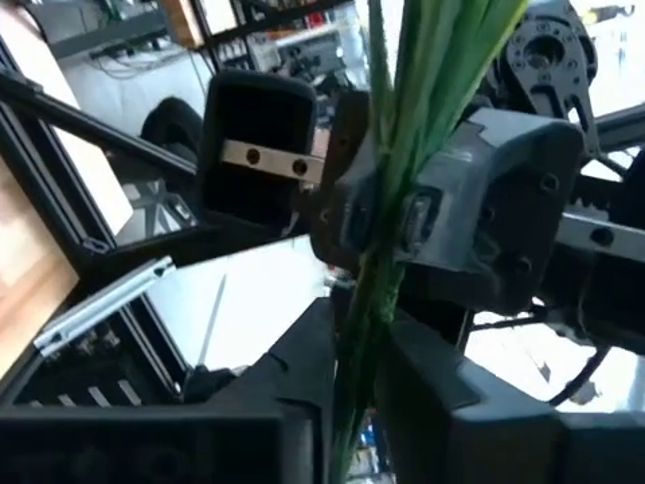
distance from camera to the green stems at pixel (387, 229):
9 cm
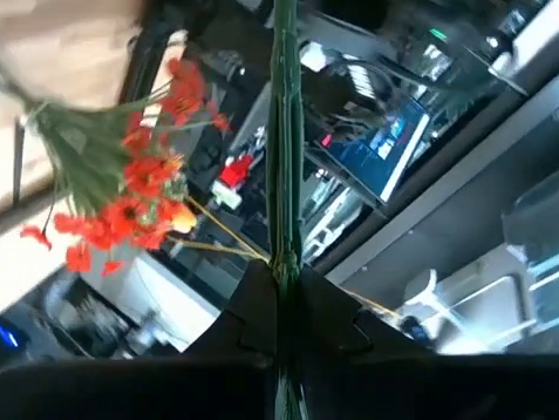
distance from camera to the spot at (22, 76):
48 cm
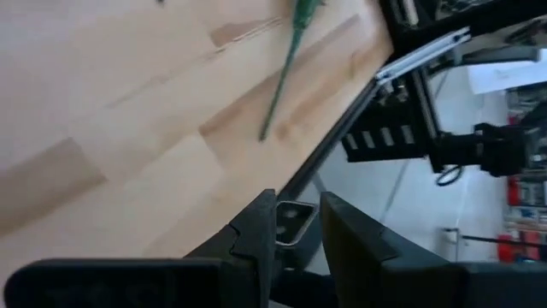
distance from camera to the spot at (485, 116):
502 cm
